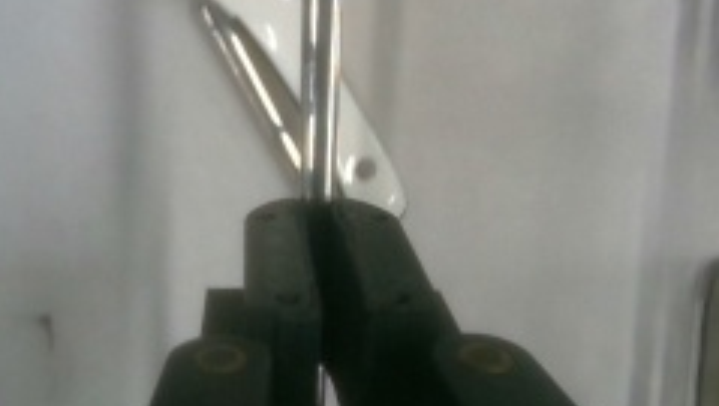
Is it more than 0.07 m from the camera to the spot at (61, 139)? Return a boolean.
True
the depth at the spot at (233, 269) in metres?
~0.172 m.
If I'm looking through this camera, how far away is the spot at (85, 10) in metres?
~0.154 m.
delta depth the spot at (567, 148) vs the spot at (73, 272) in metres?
~0.050 m.
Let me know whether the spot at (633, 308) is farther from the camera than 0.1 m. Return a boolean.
True
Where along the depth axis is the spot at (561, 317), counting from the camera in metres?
~0.210 m.
